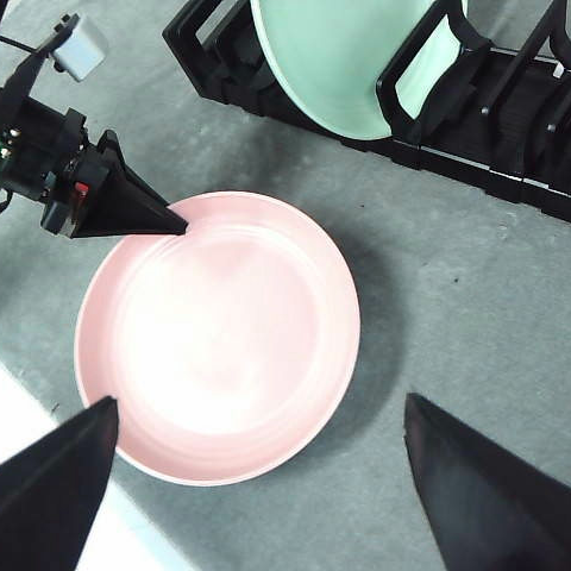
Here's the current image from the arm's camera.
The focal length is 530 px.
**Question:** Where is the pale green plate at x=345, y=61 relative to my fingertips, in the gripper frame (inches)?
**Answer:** right by 2.5, up by 3.2, forward by 12.9

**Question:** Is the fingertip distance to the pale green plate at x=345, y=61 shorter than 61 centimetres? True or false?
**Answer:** true

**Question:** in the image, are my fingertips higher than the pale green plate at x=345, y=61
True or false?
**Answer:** false

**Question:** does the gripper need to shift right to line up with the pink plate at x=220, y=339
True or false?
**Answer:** false

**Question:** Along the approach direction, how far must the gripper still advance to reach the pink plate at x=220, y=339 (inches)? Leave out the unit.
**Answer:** 10.1

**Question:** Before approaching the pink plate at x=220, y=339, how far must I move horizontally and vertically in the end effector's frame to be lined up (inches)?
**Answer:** left by 1.2, down by 4.5

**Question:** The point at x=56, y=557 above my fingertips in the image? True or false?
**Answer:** false

